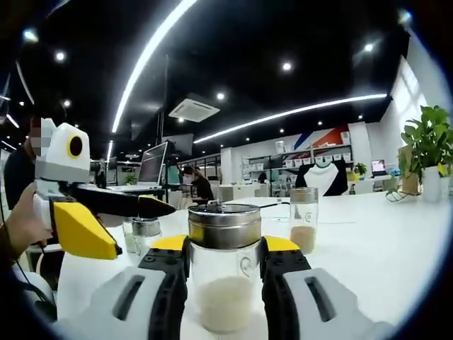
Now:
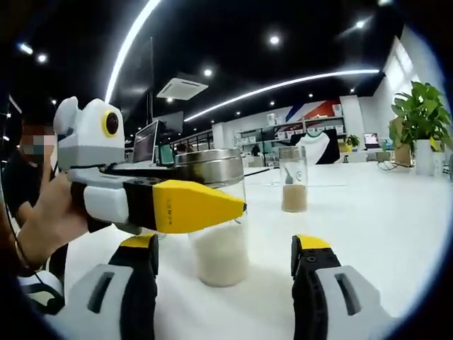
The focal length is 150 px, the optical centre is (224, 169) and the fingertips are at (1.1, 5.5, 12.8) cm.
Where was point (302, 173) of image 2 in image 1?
[312, 215]
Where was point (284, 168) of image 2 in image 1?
[294, 206]
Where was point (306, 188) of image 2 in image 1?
[315, 229]
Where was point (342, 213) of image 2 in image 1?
[350, 255]
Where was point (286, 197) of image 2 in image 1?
[294, 238]
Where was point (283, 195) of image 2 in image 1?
[291, 235]
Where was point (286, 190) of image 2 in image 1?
[295, 231]
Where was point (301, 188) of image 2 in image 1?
[311, 230]
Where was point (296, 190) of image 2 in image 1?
[305, 232]
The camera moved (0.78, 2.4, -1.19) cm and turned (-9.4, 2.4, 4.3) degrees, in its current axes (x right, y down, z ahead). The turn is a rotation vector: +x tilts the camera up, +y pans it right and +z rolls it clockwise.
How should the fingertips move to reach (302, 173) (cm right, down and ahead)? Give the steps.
Same point in image 1: (312, 215)
Lens distortion: too large to triangulate
Depth by eye ≈ 24.5 cm
Right of the camera ≈ 14.1 cm
Down from the camera ≈ 0.7 cm
Offset = (right, down, depth) - fingertips = (14.1, 0.7, 24.5) - (1.1, 5.5, 12.8) = (13.0, -4.8, 11.7) cm
Between the fingers? no
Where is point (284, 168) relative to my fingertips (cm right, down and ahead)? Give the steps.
Same point in image 1: (294, 206)
Lens distortion: too large to triangulate
Depth by eye ≈ 25.7 cm
Right of the camera ≈ 11.0 cm
Down from the camera ≈ -0.2 cm
Offset = (right, down, depth) - fingertips = (11.0, -0.2, 25.7) - (1.1, 5.5, 12.8) = (9.9, -5.7, 12.9) cm
Between the fingers? no
